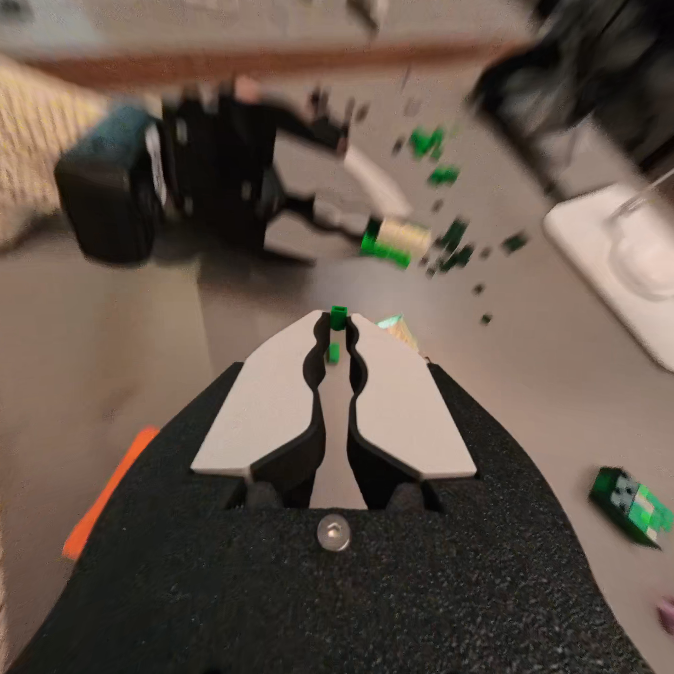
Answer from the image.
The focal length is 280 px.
Tell me how far it is between the white tray at x=612, y=262 and the table at x=109, y=346.

Around 0.521 m, point to point.

Tell me how far it is between the spot at x=527, y=30 and the small green brick at x=338, y=316.

Around 0.650 m, point to point.

Tell me how far it is between the spot at x=578, y=41 and the printed green block at x=630, y=507.

Around 0.476 m, point to point.

Tell me how far it is between the spot at x=156, y=464 and the spot at x=357, y=0.

Around 0.582 m, point to point.

Tell me how far it is between the spot at x=633, y=420 and the spot at x=599, y=586.

Around 0.149 m, point to point.

Camera distance of the small green brick at x=338, y=316?

Depth: 0.137 m.

